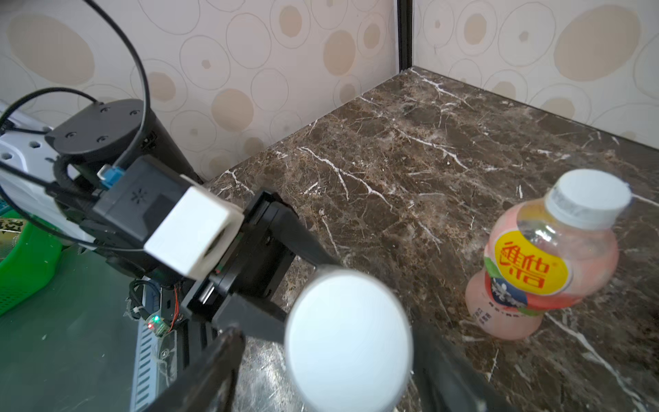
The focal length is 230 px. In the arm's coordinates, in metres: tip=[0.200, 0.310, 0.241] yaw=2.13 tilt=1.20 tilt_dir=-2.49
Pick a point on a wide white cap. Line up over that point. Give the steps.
Wide white cap: pixel (348, 335)
Where the gripper would land: (330, 336)
Error right in the picture ≈ 0.012 m
Error up in the picture ≈ -0.007 m
Picture right, in the arm's axes = (cos(yaw), sin(yaw)) = (cos(2.13), sin(2.13)) = (-0.531, 0.848)
Picture up, in the arm's axes = (-sin(yaw), cos(yaw)) = (-0.848, -0.531)
Move = error right × picture right + error up × picture up = 0.012 × (-0.531, 0.848) + (-0.007) × (-0.848, -0.531) = (0.000, 0.014) m
Target = tip + move = (0.200, 0.310) + (0.000, 0.014) = (0.200, 0.324) m
Length of the move = √(0.000² + 0.014²) = 0.014 m
Lined up before moving (within 0.02 m)? 0.014 < 0.02, so yes
